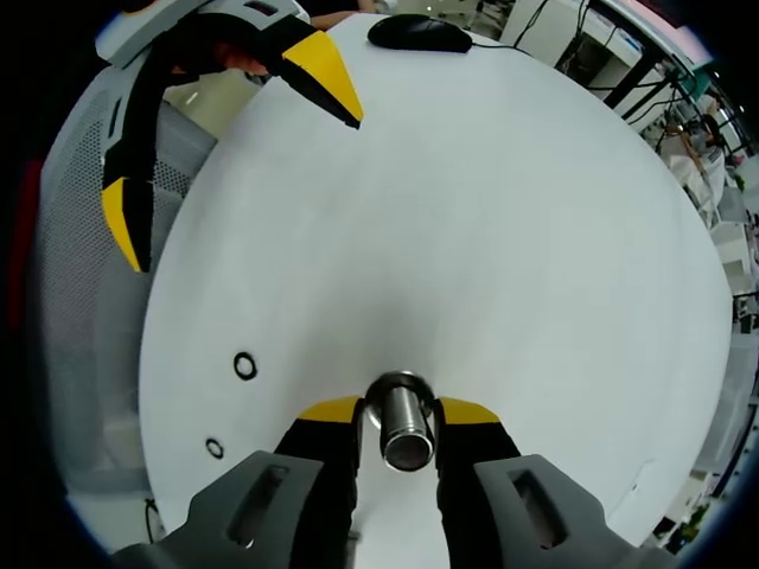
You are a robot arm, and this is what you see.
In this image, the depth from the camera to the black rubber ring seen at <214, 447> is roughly 130 millimeters.
